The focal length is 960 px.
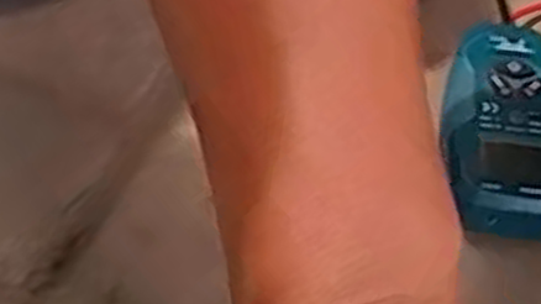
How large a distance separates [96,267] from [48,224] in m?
0.03

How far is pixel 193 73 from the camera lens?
0.728ft

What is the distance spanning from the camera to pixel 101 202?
0.43 metres

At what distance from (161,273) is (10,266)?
0.213 feet

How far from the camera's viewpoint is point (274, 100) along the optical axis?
0.21 m

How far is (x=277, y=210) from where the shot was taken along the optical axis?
0.21 m

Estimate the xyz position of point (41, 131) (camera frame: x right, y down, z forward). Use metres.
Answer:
(-0.108, -0.009, 0.455)

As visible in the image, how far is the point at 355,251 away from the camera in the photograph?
21.6 centimetres

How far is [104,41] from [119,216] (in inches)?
3.75

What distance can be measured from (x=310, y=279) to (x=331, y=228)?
12 mm

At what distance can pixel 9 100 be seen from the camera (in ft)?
1.51

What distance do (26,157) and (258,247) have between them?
0.844 feet

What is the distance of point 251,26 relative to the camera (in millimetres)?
208

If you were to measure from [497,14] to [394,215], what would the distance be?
0.28 m

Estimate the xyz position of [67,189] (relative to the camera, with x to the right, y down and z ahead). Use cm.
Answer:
(-9.3, 1.7, 43.7)

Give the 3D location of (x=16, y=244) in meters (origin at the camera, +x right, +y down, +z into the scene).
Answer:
(-0.111, 0.040, 0.417)

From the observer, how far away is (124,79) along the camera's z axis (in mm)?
464

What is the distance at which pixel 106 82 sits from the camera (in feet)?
1.52
